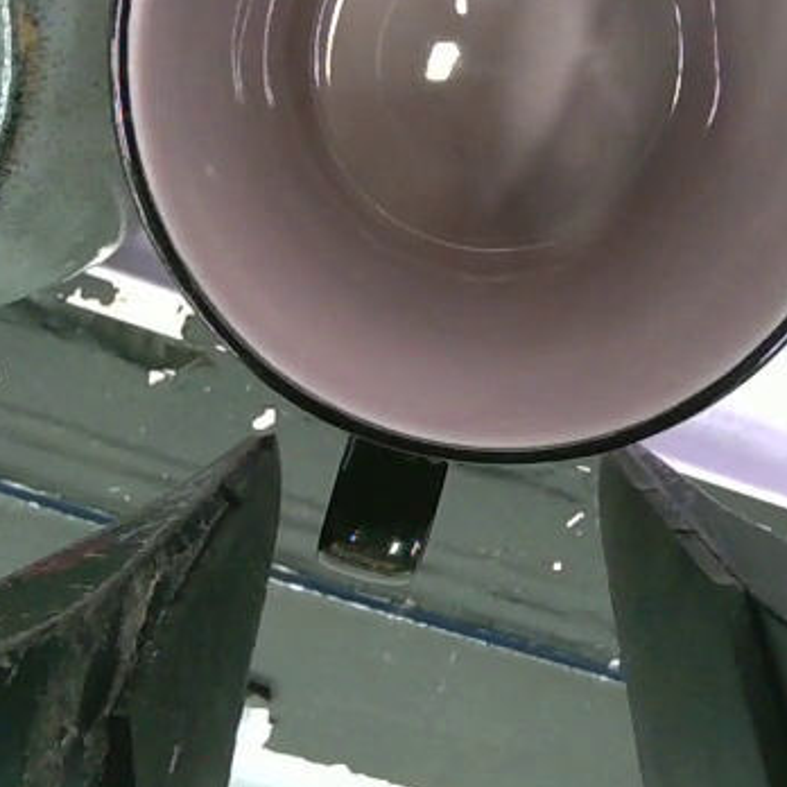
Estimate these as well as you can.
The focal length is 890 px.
L/R offset to the mauve cup at (512,96):
right: 1.3 cm
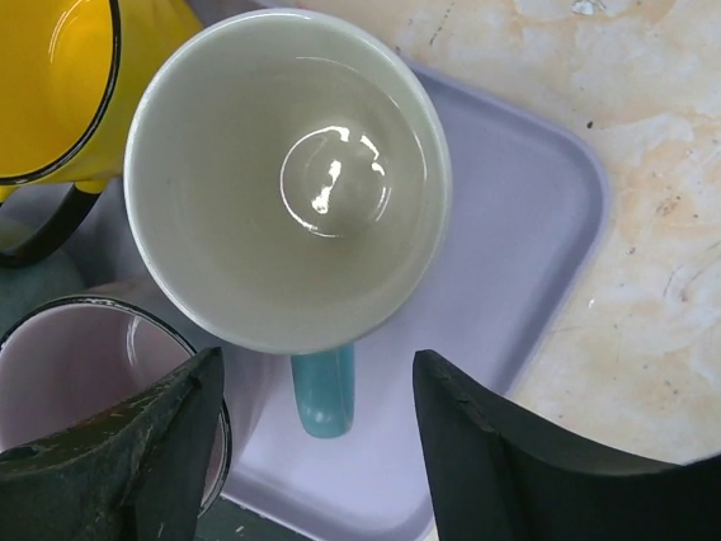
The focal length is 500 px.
L/R offset to the yellow cup at (42,66):
left: 12.1 cm
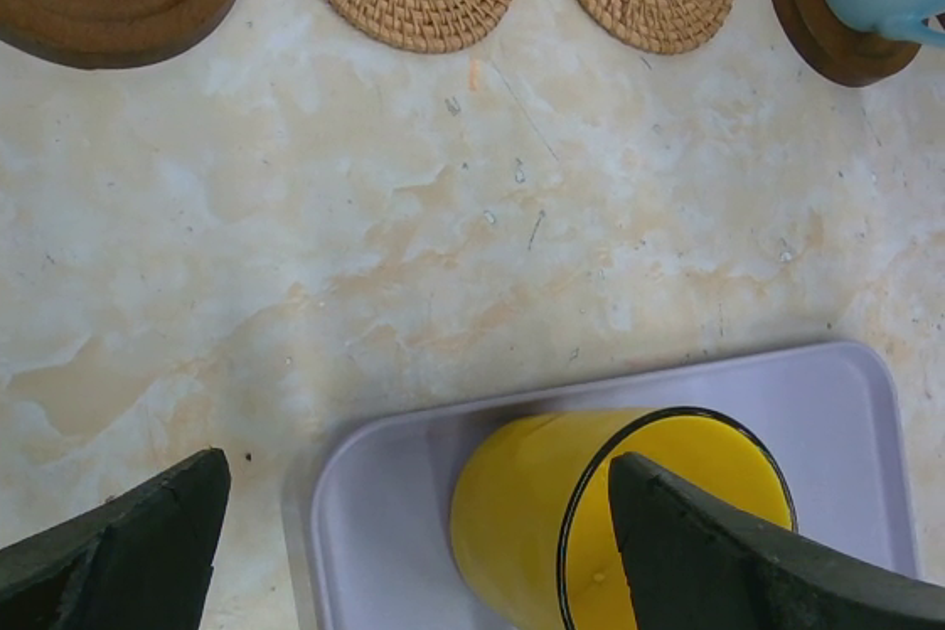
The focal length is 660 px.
L/R offset to the yellow cup at (531,517):
right: 3.3 cm
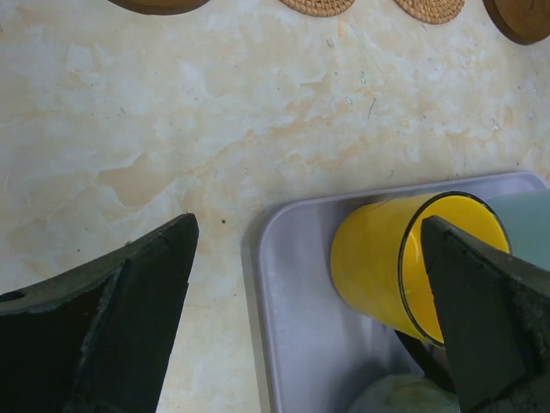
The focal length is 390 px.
L/R offset to the yellow cup at (377,264):
right: 3.9 cm
